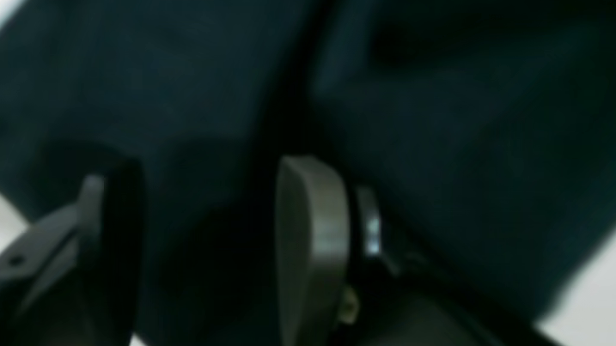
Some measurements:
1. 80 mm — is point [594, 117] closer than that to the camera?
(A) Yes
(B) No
B
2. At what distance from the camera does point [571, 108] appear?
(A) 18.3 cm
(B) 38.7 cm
A
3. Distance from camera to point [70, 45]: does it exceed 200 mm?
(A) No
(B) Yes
A
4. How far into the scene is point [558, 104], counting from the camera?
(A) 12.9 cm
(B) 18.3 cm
B
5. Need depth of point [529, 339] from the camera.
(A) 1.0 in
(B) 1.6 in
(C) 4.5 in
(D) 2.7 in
D
